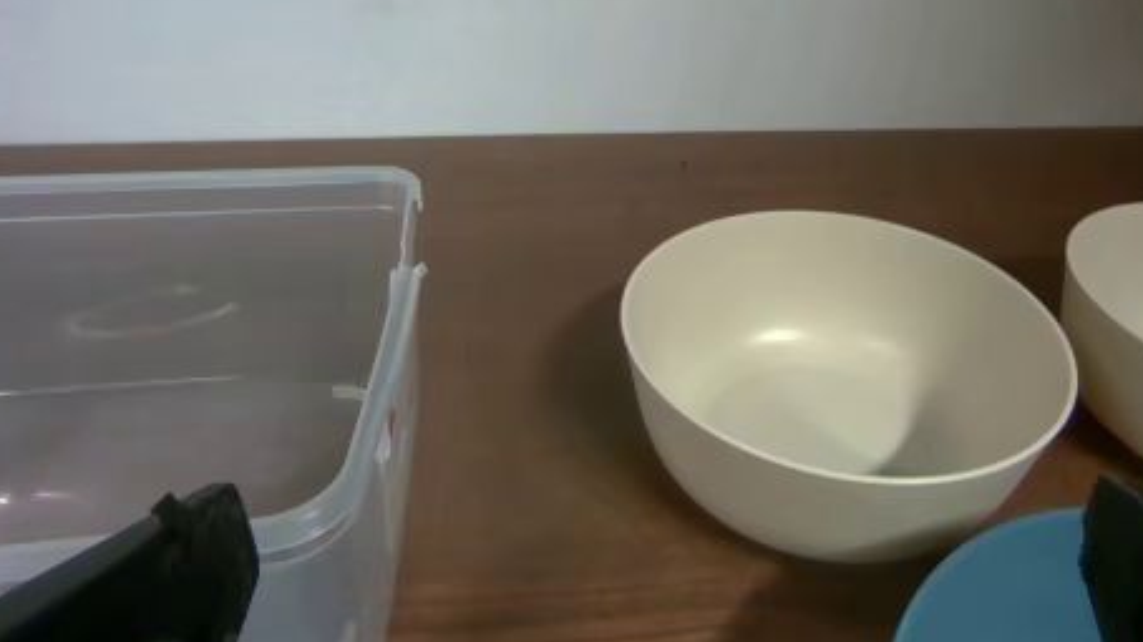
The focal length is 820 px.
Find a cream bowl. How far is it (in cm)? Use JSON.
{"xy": [852, 361], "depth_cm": 38.7}
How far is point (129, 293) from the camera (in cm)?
33.8
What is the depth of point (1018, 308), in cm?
32.3
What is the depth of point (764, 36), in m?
0.615
